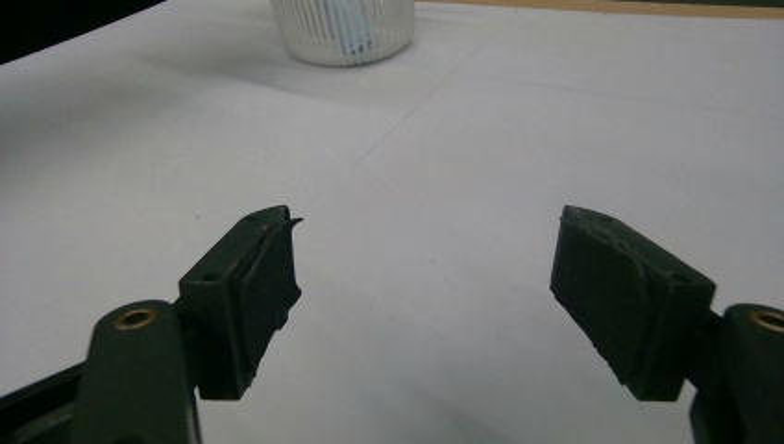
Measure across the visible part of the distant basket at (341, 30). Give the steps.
Physical size ≈ 11.3 cm
Edges: (281, 34), (413, 34)
Size in the image = 413 - 281 = 132 px
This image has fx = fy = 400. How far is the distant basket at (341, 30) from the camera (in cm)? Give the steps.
Distance from the camera = focal length · physical size / size in the image = 400 · 11.3 / 132 = 34.2 cm
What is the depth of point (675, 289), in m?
0.068
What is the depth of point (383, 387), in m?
0.144
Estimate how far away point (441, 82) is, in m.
0.303
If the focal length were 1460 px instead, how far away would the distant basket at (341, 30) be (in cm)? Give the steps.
Distance from the camera = focal length · physical size / size in the image = 1460 · 11.3 / 132 = 125.0 cm
